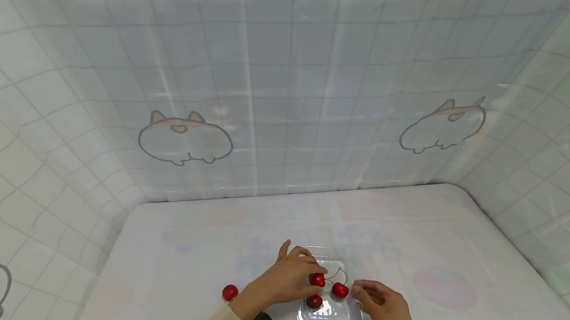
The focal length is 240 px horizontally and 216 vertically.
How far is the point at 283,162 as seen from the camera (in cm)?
63.5

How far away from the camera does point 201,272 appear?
1.800ft

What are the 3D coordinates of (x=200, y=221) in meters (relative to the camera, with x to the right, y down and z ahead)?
(-0.239, 0.192, 0.673)

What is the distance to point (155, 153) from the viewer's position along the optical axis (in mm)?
570

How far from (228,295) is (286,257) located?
0.16 m

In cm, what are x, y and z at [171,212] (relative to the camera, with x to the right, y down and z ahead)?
(-33.4, 17.0, 69.5)

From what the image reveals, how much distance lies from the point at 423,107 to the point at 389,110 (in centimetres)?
7.5

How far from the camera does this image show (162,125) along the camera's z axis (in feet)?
1.69

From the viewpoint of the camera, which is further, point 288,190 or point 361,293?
point 288,190

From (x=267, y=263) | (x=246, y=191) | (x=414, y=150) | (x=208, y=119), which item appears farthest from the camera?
(x=246, y=191)

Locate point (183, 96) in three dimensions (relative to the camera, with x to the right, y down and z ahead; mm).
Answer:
(-197, -136, 465)

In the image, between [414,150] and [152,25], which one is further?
[414,150]

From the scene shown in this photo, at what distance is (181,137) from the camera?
538 millimetres

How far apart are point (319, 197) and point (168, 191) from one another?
440 mm

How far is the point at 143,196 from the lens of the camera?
70.3 cm

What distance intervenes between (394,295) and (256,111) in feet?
1.55

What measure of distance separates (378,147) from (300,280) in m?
0.39

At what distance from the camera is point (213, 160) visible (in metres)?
0.60

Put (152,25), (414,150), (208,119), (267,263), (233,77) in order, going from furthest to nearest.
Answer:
1. (414,150)
2. (267,263)
3. (208,119)
4. (233,77)
5. (152,25)

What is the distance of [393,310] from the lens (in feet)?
1.37

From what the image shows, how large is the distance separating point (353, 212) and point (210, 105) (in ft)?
1.59

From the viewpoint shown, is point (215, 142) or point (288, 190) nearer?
point (215, 142)

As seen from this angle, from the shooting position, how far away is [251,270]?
55.4 cm
